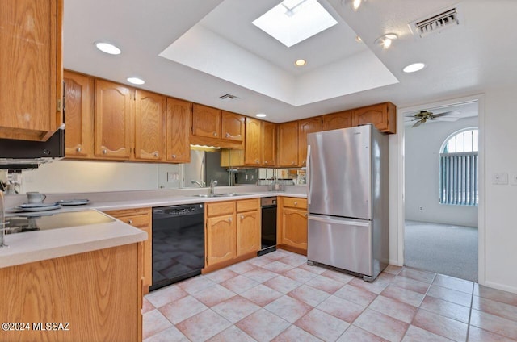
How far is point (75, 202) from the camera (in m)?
2.205
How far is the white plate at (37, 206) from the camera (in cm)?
196.3
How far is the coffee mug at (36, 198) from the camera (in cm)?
210.5
